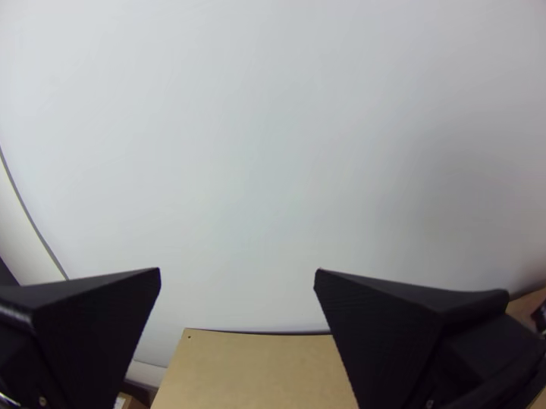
Query: Out of point (154, 333) and point (280, 331), which is closer in?
Options: point (280, 331) | point (154, 333)
Result: point (280, 331)
Query: Which is nearer in depth, point (318, 147) or point (221, 279)?
Options: point (221, 279) | point (318, 147)
Result: point (318, 147)
Query: For this image, determine the depth of point (154, 150).
Options: 633 millimeters | 1049 millimeters | 382 millimeters | 1738 millimeters
Result: 382 millimeters
Query: Distance between point (154, 333) and point (283, 85) please
Options: 751 millimeters | 183 millimeters | 90 millimeters | 370 millimeters
Result: 751 millimeters
Query: What's the straight distance from point (221, 279) over to point (340, 83)?
Options: 414 millimeters | 243 millimeters
Result: 414 millimeters
Query: Point (283, 85) is less than 200 millimeters from camera, true?
Options: No | Yes
Result: No
Query: Tell me the distance between point (318, 147) and point (154, 150).
Options: 76 millimeters | 139 millimeters | 253 millimeters
Result: 253 millimeters
